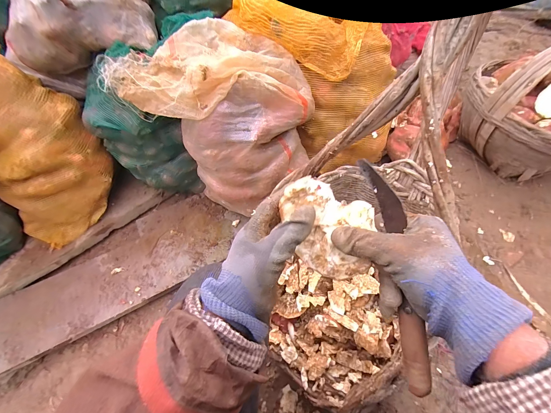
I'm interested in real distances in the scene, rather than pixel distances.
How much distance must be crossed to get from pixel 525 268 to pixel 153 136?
3.473 ft

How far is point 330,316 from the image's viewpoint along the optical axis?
51.5 centimetres

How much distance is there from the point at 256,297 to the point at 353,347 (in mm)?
395

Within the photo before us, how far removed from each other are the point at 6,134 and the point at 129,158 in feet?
0.85

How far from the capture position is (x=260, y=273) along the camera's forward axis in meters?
0.22

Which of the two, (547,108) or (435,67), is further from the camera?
(547,108)

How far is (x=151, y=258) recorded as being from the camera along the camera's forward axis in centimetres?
74.0

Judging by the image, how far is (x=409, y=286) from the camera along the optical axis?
0.21 m

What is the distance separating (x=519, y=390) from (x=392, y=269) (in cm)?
9.8

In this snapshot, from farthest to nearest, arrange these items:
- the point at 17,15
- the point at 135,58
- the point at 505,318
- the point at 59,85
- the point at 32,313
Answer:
1. the point at 59,85
2. the point at 32,313
3. the point at 17,15
4. the point at 135,58
5. the point at 505,318

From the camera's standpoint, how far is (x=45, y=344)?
0.60 m

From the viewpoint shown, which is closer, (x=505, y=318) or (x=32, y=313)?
(x=505, y=318)

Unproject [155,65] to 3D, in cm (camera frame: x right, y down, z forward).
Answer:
(-24.7, -28.9, 51.0)

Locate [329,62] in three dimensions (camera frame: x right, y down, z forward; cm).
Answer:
(13.7, -36.3, 62.6)

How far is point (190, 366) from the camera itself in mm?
187

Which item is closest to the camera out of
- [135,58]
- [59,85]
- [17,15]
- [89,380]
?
[89,380]

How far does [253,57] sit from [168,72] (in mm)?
179

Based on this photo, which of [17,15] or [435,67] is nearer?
[435,67]

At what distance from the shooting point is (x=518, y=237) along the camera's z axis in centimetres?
72.8

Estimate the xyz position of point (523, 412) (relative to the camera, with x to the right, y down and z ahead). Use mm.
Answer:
(151, 125, 151)

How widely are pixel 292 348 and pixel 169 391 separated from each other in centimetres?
38.7

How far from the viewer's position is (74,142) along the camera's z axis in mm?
690

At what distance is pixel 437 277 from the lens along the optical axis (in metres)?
0.20
